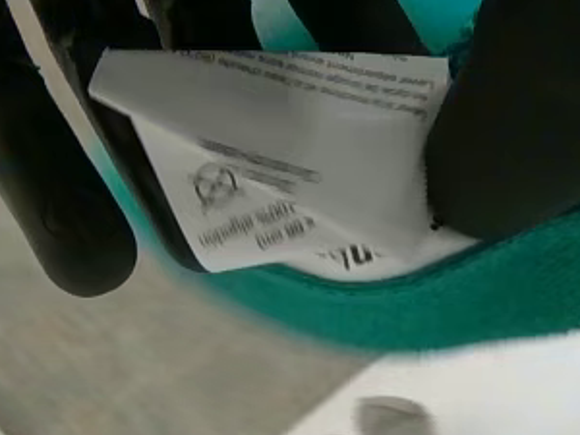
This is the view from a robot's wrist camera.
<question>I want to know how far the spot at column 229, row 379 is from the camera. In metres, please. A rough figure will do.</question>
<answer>0.72 metres</answer>
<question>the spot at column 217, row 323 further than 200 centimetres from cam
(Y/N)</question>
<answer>N</answer>
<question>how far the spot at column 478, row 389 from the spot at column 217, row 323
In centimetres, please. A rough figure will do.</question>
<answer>27 centimetres</answer>
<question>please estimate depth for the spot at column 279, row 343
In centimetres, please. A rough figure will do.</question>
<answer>72 centimetres</answer>
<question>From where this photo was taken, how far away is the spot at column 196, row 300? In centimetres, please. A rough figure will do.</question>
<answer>71 centimetres</answer>
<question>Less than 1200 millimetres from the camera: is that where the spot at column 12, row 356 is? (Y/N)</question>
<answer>Y</answer>
